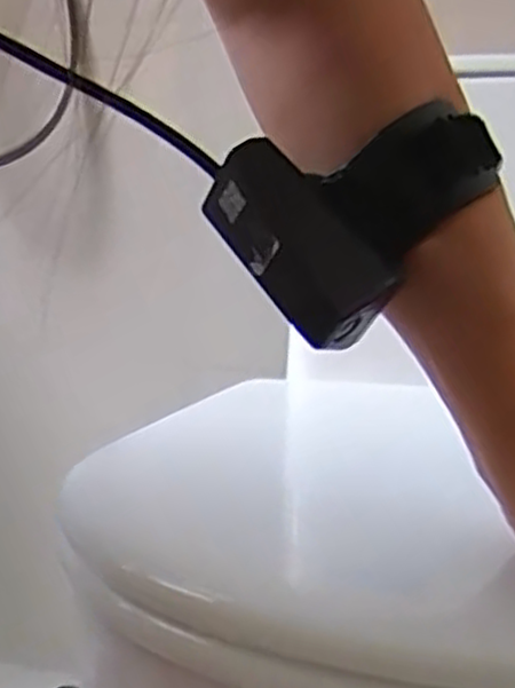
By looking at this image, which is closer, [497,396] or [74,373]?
[497,396]

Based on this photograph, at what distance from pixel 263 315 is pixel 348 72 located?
58.2 centimetres

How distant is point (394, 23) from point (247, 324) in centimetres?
59.6

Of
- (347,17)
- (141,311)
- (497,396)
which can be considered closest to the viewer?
(497,396)

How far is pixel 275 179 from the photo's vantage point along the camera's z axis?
0.880 feet

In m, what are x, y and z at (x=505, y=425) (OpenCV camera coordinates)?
(0.078, 0.026, 0.254)

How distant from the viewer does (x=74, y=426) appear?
1.012 m

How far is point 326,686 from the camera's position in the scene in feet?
0.710

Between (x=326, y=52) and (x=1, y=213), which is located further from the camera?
(x=1, y=213)

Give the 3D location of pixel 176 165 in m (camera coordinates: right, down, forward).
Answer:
(-0.089, -0.198, 0.927)

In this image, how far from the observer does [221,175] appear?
275 mm

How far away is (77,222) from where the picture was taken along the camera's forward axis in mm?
1014

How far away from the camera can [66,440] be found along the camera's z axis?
3.334 ft

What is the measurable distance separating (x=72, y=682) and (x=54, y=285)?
1.569 feet

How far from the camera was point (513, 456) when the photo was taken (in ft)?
0.832

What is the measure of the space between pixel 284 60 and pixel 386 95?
3.8 cm

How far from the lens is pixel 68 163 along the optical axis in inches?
39.97

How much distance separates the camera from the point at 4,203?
1.051 meters

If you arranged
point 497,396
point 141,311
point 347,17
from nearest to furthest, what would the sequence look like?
point 497,396 < point 347,17 < point 141,311

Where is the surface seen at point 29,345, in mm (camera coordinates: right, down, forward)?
(-283, 2, 1045)

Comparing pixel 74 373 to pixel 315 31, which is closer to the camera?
pixel 315 31

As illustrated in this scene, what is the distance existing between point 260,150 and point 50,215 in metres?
0.801

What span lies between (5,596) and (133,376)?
0.330m
